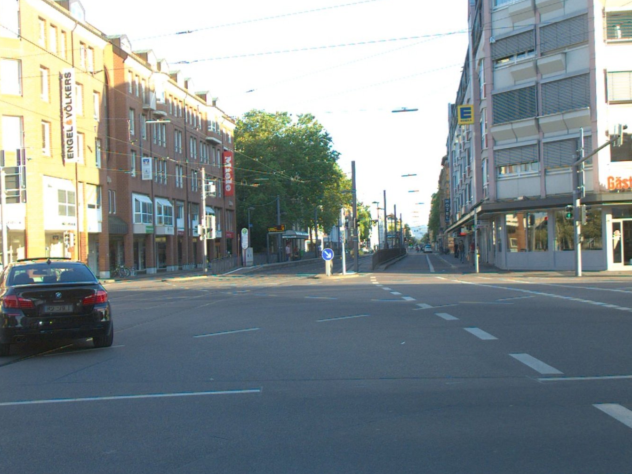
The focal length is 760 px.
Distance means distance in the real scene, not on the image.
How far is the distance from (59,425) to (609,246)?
36.7 metres

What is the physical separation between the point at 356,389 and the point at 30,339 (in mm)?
5154

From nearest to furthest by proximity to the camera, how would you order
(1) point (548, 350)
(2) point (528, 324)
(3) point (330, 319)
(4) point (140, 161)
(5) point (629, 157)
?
(1) point (548, 350), (2) point (528, 324), (3) point (330, 319), (5) point (629, 157), (4) point (140, 161)

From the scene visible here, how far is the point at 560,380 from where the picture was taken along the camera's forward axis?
863 centimetres

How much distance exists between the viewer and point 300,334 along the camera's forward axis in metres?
13.7

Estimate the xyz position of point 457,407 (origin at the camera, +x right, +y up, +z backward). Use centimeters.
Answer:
(137, -158, -743)

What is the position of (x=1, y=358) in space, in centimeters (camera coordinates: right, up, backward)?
(-473, -174, -1123)

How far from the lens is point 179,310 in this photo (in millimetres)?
21144

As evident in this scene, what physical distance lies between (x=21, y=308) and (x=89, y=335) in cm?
105

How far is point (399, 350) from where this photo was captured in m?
11.1

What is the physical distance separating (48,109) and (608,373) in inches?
1760

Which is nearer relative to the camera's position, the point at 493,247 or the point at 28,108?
the point at 28,108

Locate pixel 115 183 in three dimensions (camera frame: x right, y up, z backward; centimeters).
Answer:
(-1603, 408, -6013)

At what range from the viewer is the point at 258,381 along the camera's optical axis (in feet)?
29.6

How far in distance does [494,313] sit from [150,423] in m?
10.3

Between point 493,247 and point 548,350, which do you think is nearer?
point 548,350

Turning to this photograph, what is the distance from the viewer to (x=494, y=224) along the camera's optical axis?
162 feet

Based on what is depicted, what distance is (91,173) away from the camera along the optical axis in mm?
53264

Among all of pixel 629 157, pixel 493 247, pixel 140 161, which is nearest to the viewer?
pixel 629 157

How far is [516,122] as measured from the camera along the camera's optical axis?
140 feet

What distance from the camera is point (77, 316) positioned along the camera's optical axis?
11194 millimetres

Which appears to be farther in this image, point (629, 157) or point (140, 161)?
point (140, 161)

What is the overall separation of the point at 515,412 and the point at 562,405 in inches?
23.2
